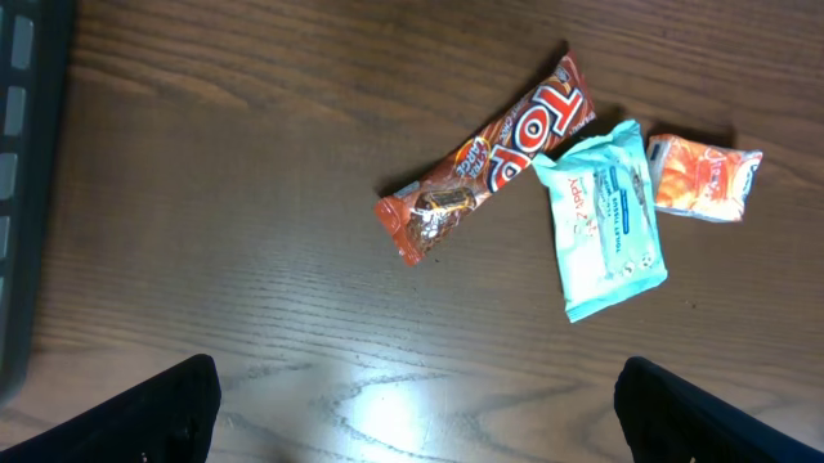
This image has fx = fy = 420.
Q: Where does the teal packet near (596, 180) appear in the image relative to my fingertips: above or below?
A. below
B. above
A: B. above
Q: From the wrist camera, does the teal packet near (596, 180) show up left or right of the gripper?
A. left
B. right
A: B. right
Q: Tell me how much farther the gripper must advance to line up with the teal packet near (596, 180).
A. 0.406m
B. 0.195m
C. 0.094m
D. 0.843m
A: B. 0.195m
